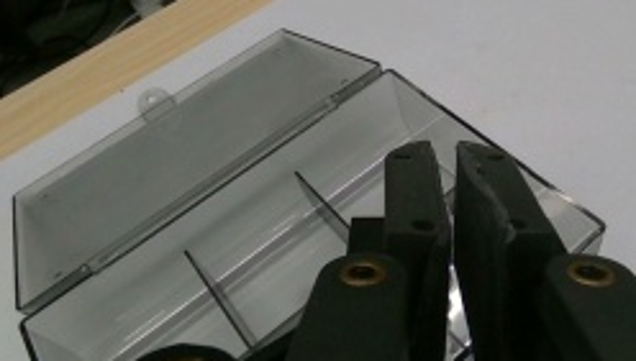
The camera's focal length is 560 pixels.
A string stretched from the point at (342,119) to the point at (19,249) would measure 161 millimetres.
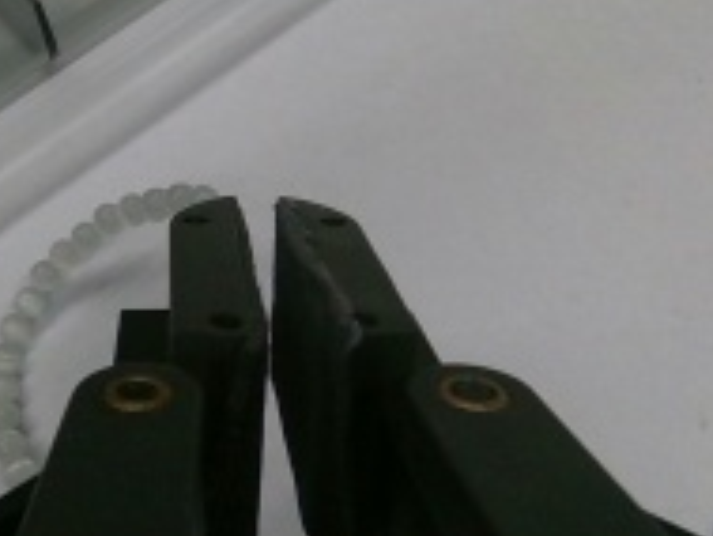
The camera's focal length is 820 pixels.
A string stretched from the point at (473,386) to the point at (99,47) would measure 129 millimetres.
